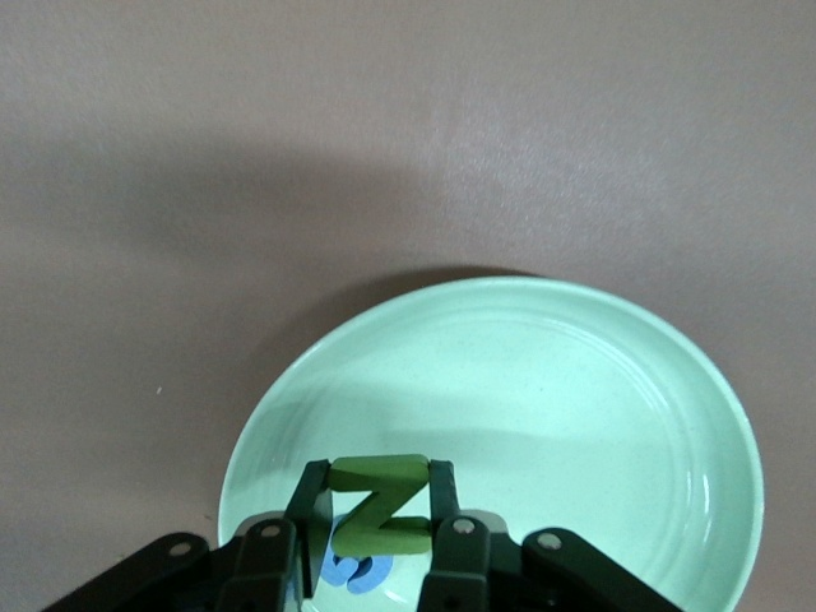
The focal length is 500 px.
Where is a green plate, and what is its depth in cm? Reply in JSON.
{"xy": [579, 415], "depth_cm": 18.9}
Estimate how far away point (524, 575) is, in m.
0.105
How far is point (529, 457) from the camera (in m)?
0.193
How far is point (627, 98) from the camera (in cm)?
16.7
